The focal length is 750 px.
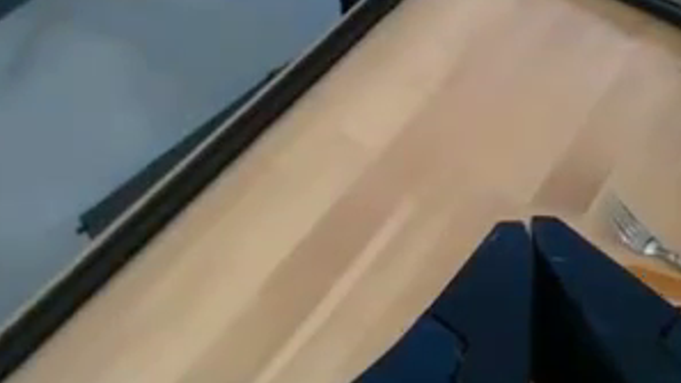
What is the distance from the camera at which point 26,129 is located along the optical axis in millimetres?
1818

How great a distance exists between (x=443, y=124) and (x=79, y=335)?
36.2 centimetres

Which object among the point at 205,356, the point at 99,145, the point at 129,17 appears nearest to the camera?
the point at 205,356

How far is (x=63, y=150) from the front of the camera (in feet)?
5.87

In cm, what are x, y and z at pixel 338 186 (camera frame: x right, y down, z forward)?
(0.0, -0.5, 68.0)

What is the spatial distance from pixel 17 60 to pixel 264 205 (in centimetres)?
150.6

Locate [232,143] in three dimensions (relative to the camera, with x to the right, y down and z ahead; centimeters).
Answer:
(-9.5, -4.5, 69.3)

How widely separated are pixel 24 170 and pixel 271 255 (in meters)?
1.28

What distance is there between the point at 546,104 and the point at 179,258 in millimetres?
380

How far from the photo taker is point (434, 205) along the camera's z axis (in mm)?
668

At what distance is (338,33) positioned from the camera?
76.2 centimetres

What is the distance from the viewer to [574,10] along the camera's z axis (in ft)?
2.67

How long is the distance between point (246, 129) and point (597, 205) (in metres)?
0.33

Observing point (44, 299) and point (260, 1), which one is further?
point (260, 1)

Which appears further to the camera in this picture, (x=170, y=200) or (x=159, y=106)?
(x=159, y=106)

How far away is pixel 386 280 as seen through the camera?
628mm

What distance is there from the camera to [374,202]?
67.0cm

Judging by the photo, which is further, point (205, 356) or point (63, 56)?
point (63, 56)

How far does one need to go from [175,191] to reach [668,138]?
0.47 m

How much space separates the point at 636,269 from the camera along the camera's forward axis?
62.6 cm

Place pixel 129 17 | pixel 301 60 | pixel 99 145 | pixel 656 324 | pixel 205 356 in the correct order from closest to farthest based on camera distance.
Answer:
pixel 656 324
pixel 205 356
pixel 301 60
pixel 99 145
pixel 129 17

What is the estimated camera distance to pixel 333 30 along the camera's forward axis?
0.76m

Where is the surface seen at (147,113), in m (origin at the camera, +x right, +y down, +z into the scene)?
(-0.451, -0.190, 1.847)
